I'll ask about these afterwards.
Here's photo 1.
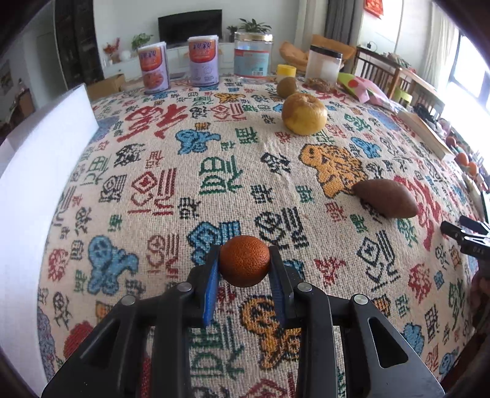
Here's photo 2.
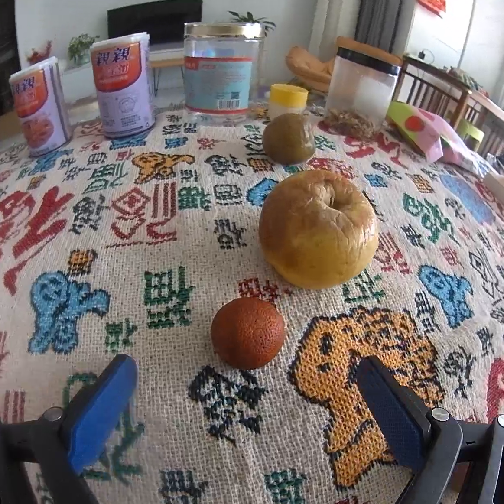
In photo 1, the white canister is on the right.
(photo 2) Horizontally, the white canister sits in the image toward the left.
